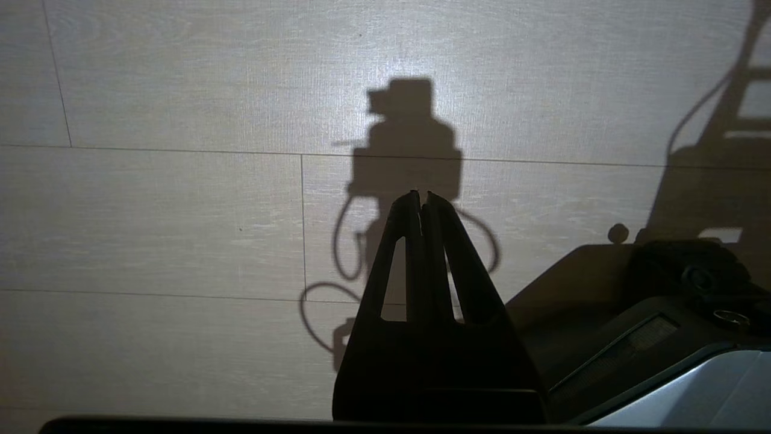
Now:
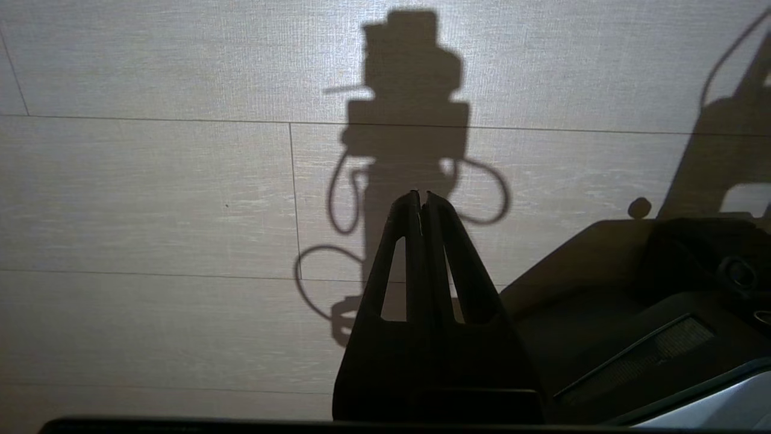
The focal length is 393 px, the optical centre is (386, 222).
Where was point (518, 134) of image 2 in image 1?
[504, 165]
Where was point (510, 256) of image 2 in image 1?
[502, 279]
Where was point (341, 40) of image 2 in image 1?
[348, 84]
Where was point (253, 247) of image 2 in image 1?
[262, 269]
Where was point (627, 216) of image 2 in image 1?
[608, 240]
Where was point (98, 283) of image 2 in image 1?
[113, 303]
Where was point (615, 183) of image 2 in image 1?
[594, 210]
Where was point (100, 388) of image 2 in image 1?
[103, 413]
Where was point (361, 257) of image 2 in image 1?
[363, 278]
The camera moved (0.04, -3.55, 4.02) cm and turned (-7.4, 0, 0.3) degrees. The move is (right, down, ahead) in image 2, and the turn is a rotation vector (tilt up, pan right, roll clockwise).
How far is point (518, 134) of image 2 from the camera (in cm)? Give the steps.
Match in image 1: (504, 165)
Lens distortion: small
Corrected for the turn = (504, 165) rotated by (7.4, 0, -0.3) degrees = (507, 111)
Shift in y = 111 − 134 = -23 px
Pixels from centre = 111 − 222 = -111 px
Depth = (focal length × move down − pixels from centre × move ahead) / shift = (393 × (-3.55) − (-111) × 4.02) / (-23) = (-1395.15 − (-446.22)) / (-23) = -948.93 / (-23) = 41.3 cm
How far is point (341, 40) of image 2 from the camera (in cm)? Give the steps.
Match in image 1: (348, 84)
Lens distortion: small
Corrected for the turn = (348, 84) rotated by (7.4, 0, -0.3) degrees = (345, 24)
Shift in y = 24 − 40 = -16 px
Pixels from centre = 24 − 222 = -198 px
Depth = (focal length × move down − pixels from centre × move ahead) / shift = (393 × (-3.55) − (-198) × 4.02) / (-16) = (-1395.15 − (-795.96)) / (-16) = -599.19 / (-16) = 37.4 cm
